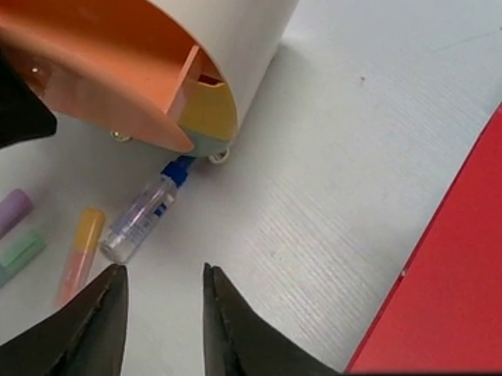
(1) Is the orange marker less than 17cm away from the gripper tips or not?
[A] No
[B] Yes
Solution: A
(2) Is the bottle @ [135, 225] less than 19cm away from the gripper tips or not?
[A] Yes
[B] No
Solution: B
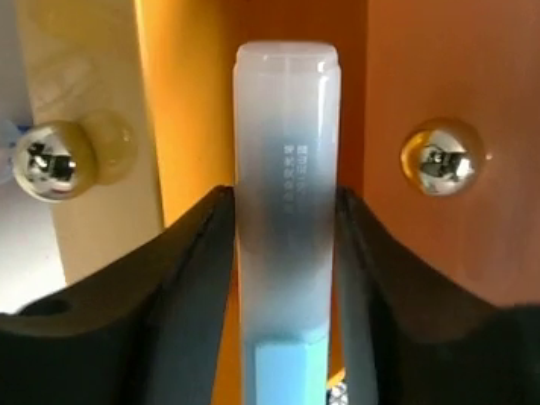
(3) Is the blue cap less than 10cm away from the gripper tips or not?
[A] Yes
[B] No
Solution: A
